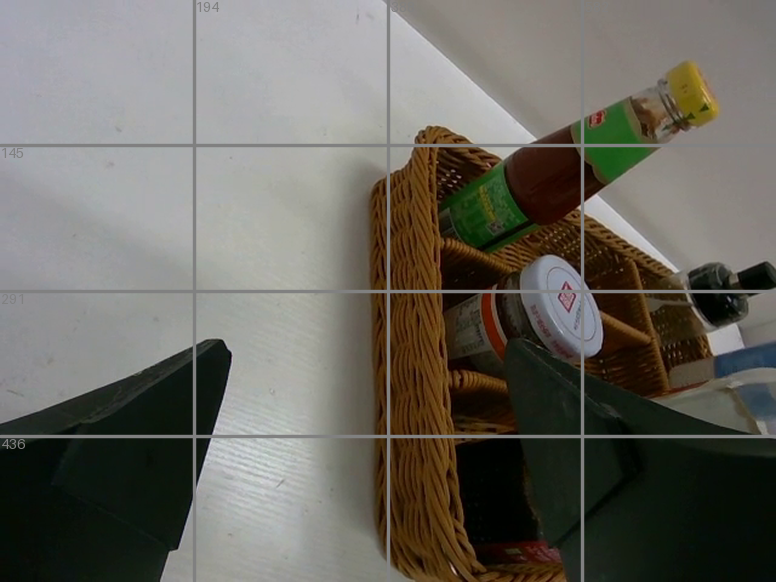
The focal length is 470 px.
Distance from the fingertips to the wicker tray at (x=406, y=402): 11.4 cm.
